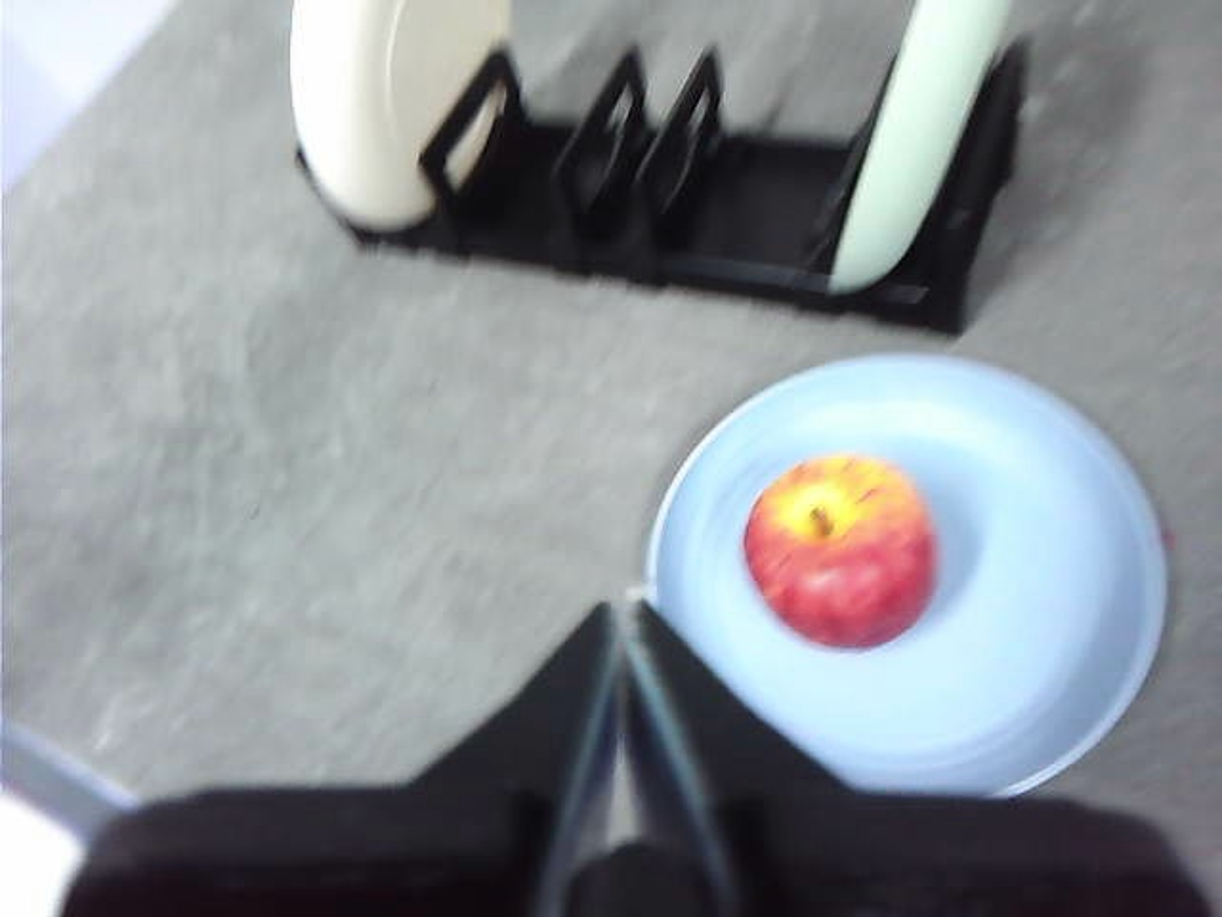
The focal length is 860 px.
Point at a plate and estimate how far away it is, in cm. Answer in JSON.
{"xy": [1051, 633], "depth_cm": 34.2}
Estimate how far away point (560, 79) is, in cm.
62.4
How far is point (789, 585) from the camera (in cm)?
31.9
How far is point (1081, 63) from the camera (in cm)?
49.0
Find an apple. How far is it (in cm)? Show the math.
Location: (841, 547)
Edge pixels: (745, 551), (936, 551)
Span in the image = 936 − 745 = 191 px
True span ≈ 7.0 cm
Distance from the camera = focal length × true span / span in the image = 860 × 7.0 / 191 = 31.5 cm
